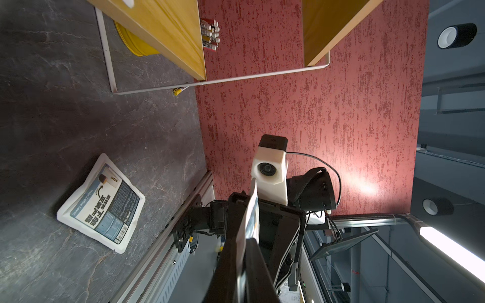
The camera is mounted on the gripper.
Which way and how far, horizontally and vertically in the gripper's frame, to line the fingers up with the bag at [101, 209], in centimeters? The gripper should go 19.7 centimeters to the left and 9.2 centimeters down.
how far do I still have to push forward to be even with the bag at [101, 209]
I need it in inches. 4.6 inches from the fingertips.
